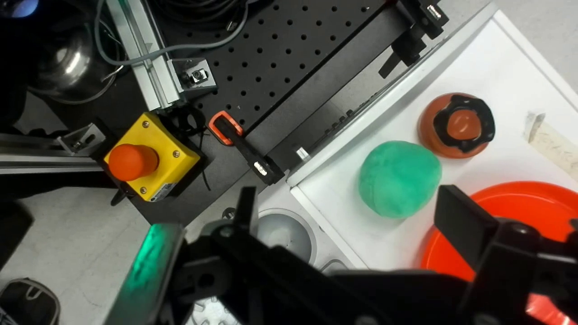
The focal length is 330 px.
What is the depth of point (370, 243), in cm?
31.3
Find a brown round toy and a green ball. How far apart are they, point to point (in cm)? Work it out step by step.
Brown round toy: at (456, 127), depth ≈ 28.6 cm
Green ball: at (400, 175), depth ≈ 25.4 cm
Gap across the image ≈ 7.2 cm
Depth gap = 28.6 - 25.4 = 3.2 cm
Straight-line distance = sqrt(gap across the image^2 + depth gap^2) = sqrt(7.2^2 + 3.2^2) = 7.9 cm
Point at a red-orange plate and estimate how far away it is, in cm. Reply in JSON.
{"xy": [538, 203], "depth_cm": 29.9}
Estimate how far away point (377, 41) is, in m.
0.417
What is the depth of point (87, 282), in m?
1.188
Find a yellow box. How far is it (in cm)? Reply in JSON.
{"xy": [147, 133], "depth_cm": 37.1}
